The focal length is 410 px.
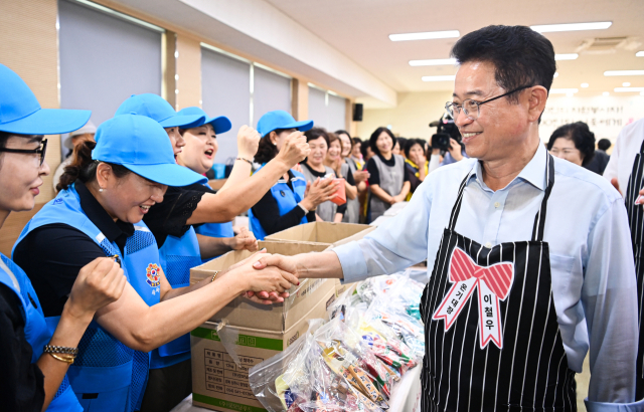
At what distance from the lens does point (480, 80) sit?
3.37ft

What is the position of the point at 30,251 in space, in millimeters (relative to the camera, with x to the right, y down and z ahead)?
(-692, 109, 980)

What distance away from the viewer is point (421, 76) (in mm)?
11531

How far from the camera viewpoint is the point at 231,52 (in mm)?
6547

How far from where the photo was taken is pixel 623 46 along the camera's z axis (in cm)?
755

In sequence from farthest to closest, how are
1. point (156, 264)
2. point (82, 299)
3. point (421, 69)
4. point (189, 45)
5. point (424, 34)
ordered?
1. point (421, 69)
2. point (424, 34)
3. point (189, 45)
4. point (156, 264)
5. point (82, 299)

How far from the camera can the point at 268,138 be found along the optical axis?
246 cm

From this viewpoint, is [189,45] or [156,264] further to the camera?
[189,45]

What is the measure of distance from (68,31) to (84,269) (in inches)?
160

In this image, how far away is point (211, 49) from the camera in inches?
243

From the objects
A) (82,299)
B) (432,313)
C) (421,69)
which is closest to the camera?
(82,299)

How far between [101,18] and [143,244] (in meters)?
4.10

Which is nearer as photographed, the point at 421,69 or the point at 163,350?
the point at 163,350

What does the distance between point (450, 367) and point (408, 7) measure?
598cm

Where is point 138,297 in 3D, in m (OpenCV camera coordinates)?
(-0.47, 0.24, 1.06)

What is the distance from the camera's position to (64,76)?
12.9 ft

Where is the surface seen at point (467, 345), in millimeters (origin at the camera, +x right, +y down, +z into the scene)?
(357, 342, 1014)

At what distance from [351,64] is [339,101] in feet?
7.45

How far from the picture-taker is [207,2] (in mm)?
4656

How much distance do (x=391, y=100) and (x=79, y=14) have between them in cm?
1107

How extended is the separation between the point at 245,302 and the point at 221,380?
248 mm

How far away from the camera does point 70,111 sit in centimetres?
101

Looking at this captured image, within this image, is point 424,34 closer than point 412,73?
Yes
